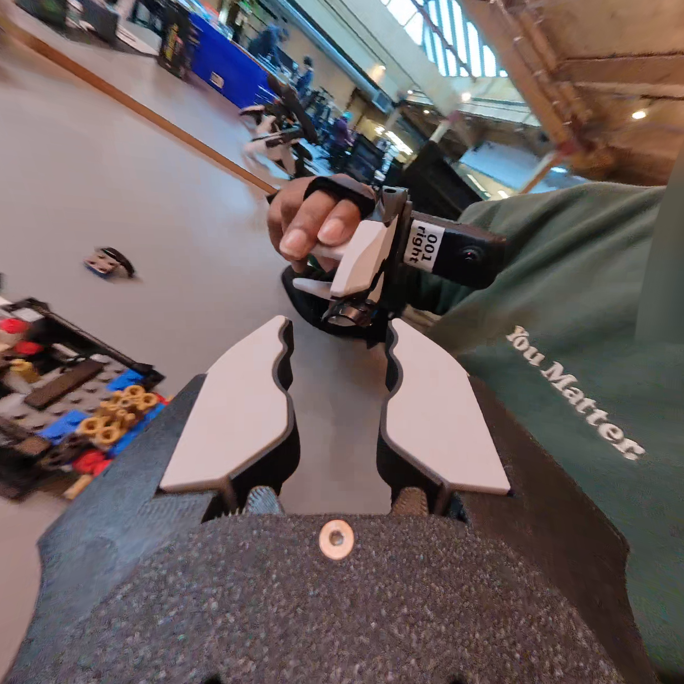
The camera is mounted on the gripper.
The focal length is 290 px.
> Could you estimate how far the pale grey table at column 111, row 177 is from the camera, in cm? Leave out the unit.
31.8
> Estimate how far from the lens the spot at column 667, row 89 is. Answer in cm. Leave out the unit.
298.5
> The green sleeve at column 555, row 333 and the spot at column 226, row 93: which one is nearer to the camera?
green sleeve at column 555, row 333
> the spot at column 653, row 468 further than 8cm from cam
yep
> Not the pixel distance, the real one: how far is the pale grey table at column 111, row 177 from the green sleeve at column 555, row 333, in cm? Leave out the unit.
48.7
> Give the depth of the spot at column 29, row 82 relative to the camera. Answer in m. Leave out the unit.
0.358
